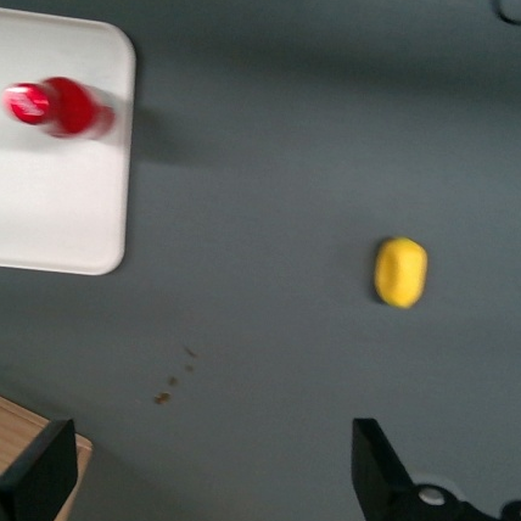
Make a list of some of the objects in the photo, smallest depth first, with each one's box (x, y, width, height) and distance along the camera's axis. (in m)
- red bottle: [2, 77, 114, 61]; 0.365 m
- yellow lemon: [375, 237, 52, 71]; 0.522 m

